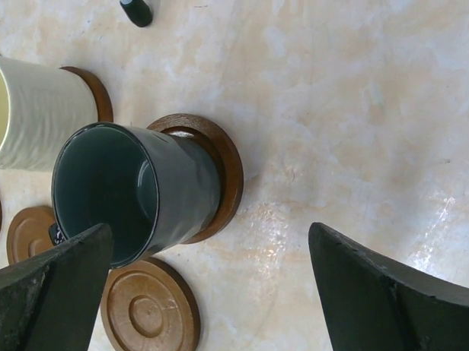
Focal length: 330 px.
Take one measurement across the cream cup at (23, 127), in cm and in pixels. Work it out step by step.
Physical span ≈ 8.9 cm
Edge pixels: (16, 169), (36, 64)
Span in the image = sqrt((36 - 16)^2 + (169 - 64)^2) = 107 px
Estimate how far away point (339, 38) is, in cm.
22.5
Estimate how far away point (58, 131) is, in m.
0.275
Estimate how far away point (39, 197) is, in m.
0.376
